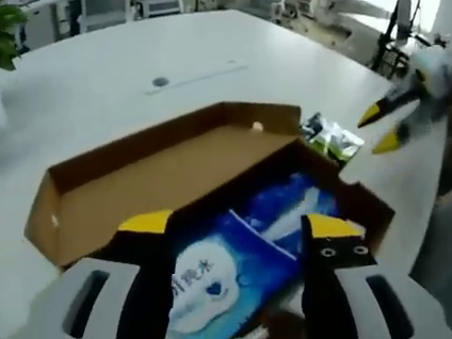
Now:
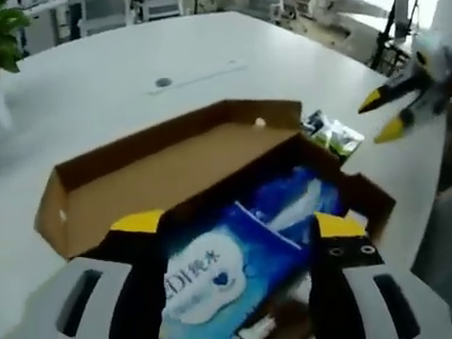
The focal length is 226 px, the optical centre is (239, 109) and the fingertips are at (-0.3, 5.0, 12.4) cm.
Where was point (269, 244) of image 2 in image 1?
[263, 254]
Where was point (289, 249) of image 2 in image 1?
[284, 260]
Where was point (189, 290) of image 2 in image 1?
[182, 299]
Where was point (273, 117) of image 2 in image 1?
[271, 122]
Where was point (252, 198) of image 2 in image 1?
[247, 206]
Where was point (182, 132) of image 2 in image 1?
[178, 135]
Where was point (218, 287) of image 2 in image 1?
[211, 297]
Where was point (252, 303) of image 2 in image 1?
[245, 313]
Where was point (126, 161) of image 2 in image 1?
[120, 164]
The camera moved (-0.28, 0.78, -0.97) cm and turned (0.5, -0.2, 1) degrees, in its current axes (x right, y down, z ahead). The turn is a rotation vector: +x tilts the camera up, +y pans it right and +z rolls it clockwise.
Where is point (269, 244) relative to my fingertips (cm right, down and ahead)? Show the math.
Same point in image 1: (263, 254)
Lens distortion: too large to triangulate
Depth by eye: about 19.8 cm
Right of the camera: about 3.0 cm
Down from the camera: about 13.6 cm
From the fingertips = (right, down, depth) - fingertips = (3.0, 13.6, 19.8) - (-0.3, 5.0, 12.4) = (3.3, 8.6, 7.4) cm
Between the fingers? no
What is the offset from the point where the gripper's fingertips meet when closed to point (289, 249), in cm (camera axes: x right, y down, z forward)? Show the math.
Same point in image 1: (284, 260)
Lens distortion: too large to triangulate
Depth by eye: about 19.4 cm
Right of the camera: about 5.1 cm
Down from the camera: about 14.2 cm
From the fingertips = (right, down, depth) - fingertips = (5.1, 14.2, 19.4) - (-0.3, 5.0, 12.4) = (5.4, 9.2, 7.0) cm
Between the fingers? no
